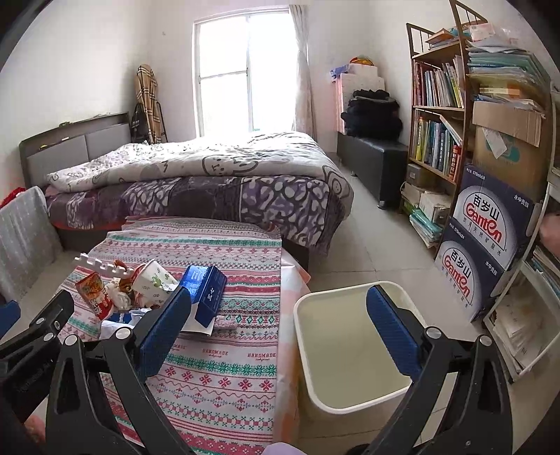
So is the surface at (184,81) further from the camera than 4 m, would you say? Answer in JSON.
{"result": false}
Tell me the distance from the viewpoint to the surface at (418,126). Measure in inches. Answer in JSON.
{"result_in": 35.9}
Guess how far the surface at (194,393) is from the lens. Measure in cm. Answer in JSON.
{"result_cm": 21.3}
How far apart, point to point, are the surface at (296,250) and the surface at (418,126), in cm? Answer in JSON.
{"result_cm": 96.8}
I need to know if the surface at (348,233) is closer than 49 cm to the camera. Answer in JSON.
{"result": false}
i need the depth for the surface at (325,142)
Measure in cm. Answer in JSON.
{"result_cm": 247.2}
